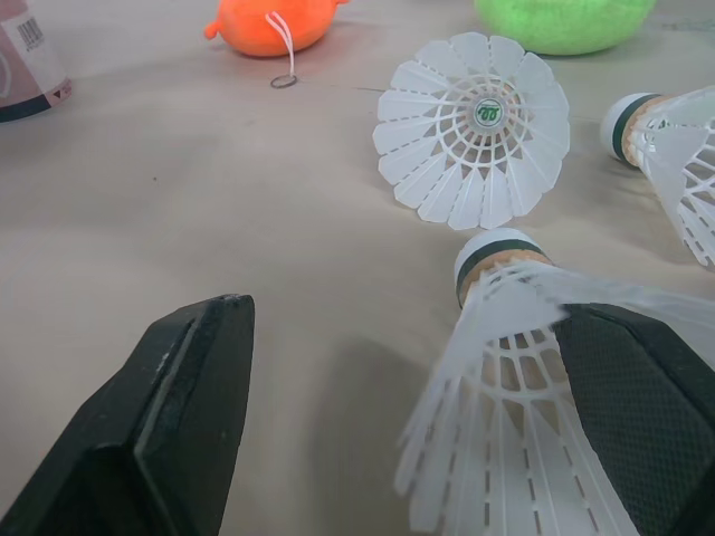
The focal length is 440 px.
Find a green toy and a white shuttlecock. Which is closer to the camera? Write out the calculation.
Green toy: at (550, 27), depth ≈ 24.7 cm
White shuttlecock: at (659, 134), depth ≈ 15.0 cm
Compare the depths: 15.0 < 24.7
Closer to the camera: white shuttlecock
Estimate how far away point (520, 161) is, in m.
0.16
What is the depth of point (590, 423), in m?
0.08
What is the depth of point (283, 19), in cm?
26.4
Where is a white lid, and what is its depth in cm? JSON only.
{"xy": [617, 111], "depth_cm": 17.2}
